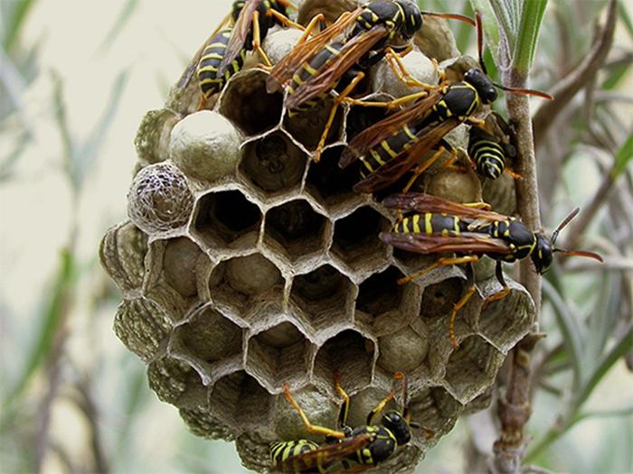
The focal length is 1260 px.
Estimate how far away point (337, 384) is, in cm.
10.4
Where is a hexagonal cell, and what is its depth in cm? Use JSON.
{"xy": [246, 285], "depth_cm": 10.6}
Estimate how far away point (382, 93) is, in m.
0.101
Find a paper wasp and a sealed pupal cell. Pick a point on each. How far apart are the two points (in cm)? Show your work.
Paper wasp: pixel (468, 239), depth: about 10.0 cm
Sealed pupal cell: pixel (205, 146), depth: about 9.9 cm
Offset across the image: about 2.2 cm
Depth offset = 10.0 - 9.9 = 0.1 cm
Total distance = sqrt(offset across the image^2 + depth offset^2) = sqrt(2.2^2 + 0.1^2) = 2.2 cm
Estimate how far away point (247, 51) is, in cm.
10.4
